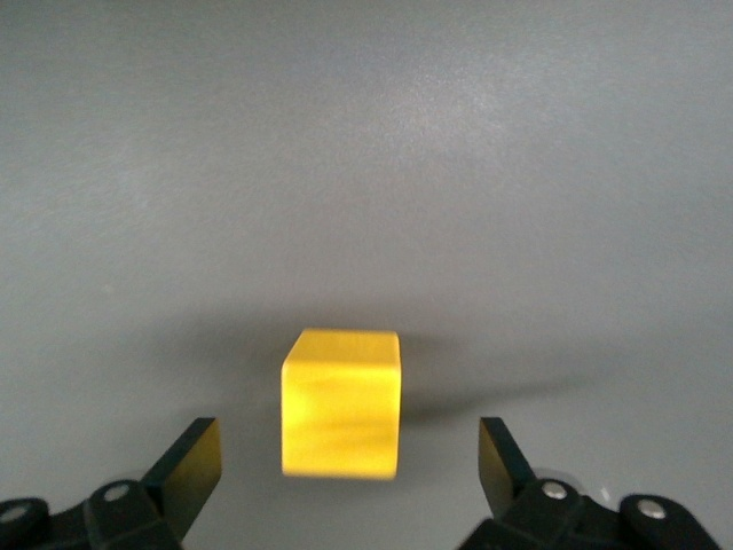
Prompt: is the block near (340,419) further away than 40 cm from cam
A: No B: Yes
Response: A

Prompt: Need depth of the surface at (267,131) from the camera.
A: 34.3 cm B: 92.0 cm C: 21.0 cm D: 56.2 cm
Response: C

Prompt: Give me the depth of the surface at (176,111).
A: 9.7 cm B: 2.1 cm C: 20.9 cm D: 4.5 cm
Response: C

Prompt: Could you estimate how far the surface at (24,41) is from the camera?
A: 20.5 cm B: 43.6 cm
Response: A

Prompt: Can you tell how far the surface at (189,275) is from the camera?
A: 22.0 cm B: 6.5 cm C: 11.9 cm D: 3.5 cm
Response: A

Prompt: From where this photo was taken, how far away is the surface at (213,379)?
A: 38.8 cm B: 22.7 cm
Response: B

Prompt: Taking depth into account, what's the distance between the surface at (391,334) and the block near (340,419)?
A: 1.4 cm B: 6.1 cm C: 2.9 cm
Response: B

